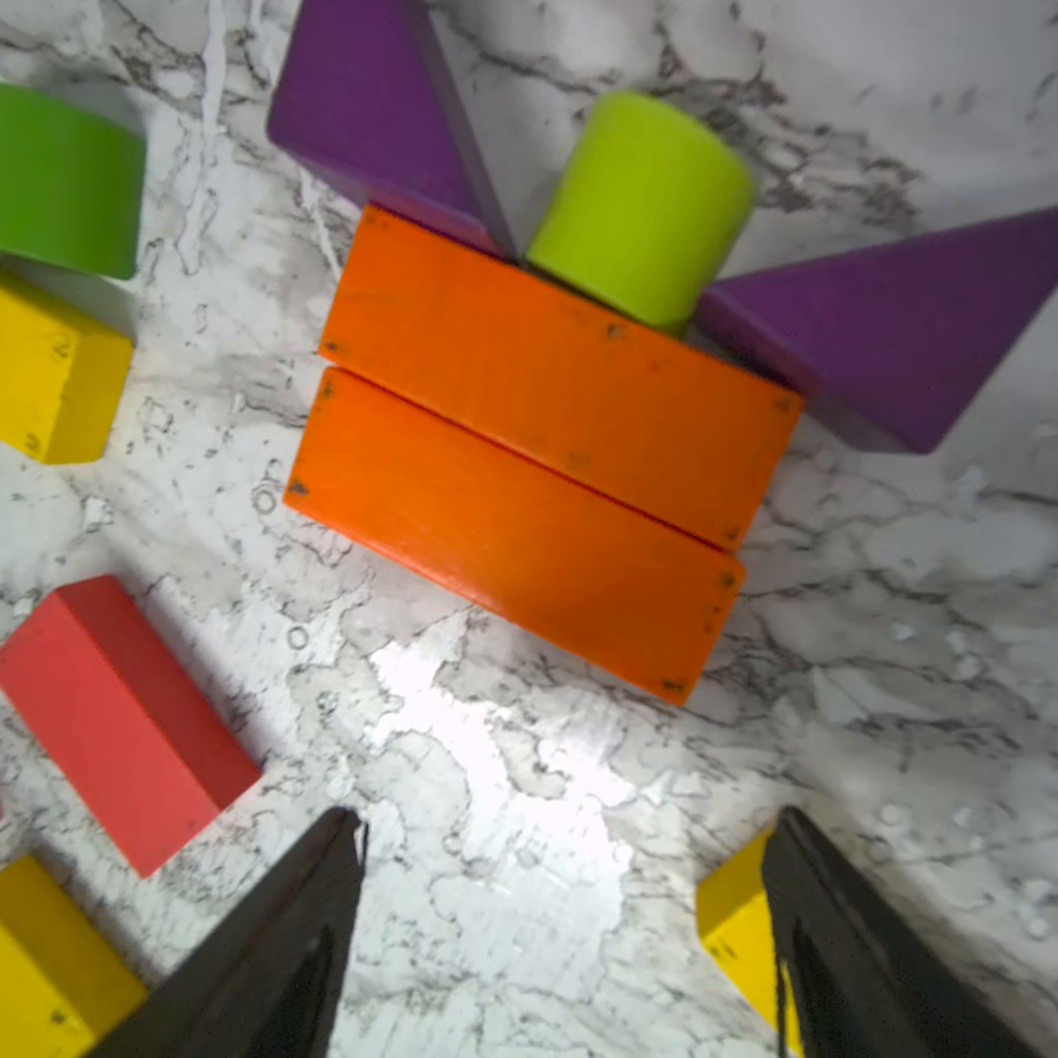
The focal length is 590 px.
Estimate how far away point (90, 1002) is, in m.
0.148
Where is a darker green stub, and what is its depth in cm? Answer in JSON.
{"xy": [52, 179], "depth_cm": 12.3}
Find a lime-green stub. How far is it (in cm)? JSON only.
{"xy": [643, 205], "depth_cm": 10.1}
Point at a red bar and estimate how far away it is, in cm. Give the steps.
Pixel: (121, 719)
Endpoints: (39, 606), (204, 828)
Size in pixels = √((204 − 39)² + (828 − 606)²) = 277 px
Physical size ≈ 6.0 cm
Distance from the camera = focal length × physical size / size in pixels = 590 × 6.0 / 277 = 12.8 cm
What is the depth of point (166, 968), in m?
0.157
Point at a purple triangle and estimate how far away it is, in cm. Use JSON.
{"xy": [372, 111], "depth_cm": 9.5}
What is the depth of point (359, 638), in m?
0.137
